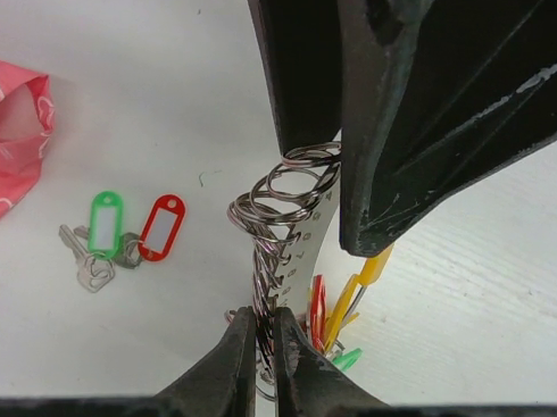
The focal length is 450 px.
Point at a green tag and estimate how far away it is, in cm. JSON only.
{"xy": [107, 208], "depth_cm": 30.9}
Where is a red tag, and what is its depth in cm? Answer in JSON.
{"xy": [163, 226], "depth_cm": 30.9}
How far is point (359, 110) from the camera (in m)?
0.082
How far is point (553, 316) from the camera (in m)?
0.303
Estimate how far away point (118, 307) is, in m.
0.305
